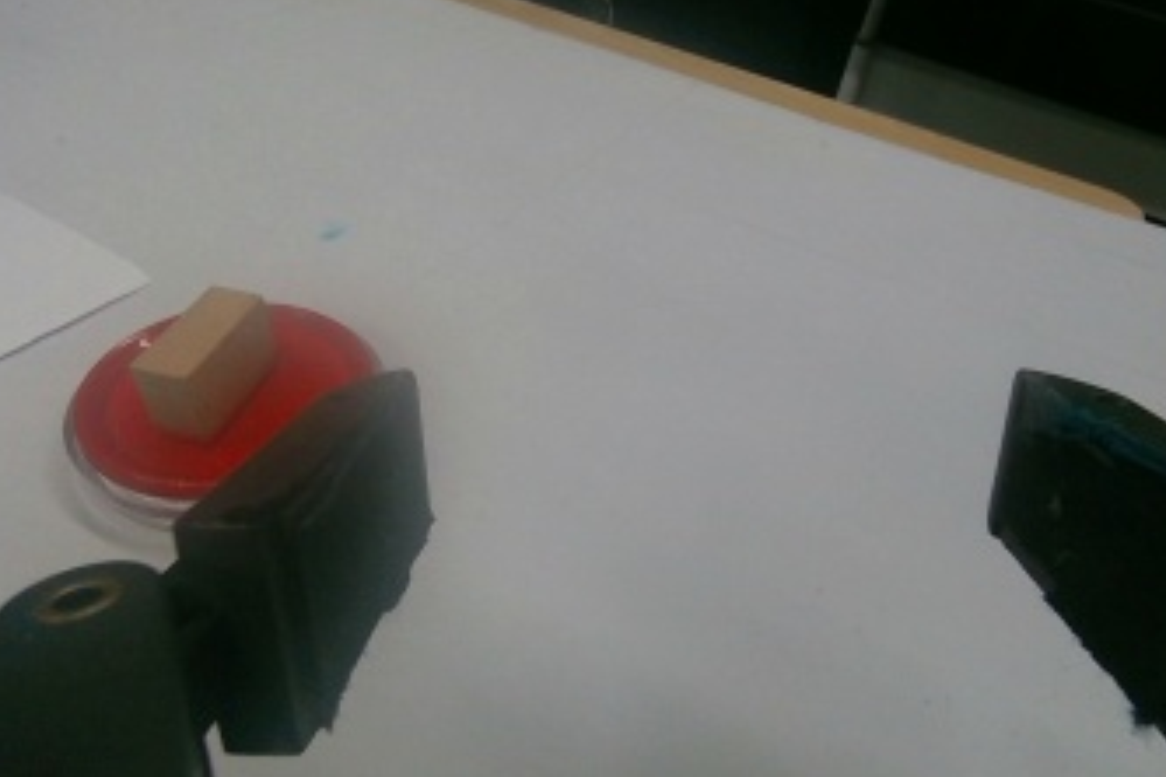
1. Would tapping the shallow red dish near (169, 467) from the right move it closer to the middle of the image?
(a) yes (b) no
b
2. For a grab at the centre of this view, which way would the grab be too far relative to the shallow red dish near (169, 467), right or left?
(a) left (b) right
b
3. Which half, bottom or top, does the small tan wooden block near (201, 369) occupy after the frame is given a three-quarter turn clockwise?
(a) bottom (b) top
a
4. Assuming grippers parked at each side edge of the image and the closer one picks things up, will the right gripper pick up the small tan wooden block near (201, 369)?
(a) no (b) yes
a
